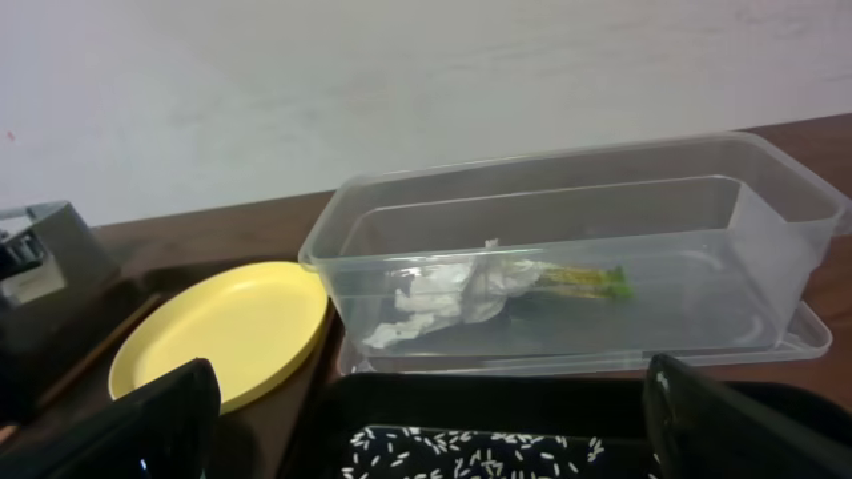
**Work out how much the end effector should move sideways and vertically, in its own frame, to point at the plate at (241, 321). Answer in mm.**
Left: 171 mm; down: 167 mm

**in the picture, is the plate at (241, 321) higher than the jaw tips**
Yes

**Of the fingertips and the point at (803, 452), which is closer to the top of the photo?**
The fingertips

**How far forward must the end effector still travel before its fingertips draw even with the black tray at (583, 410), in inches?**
~4.4 in

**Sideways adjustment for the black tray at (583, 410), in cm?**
Right: 9.2 cm

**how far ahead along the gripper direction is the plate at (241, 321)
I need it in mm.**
~261 mm

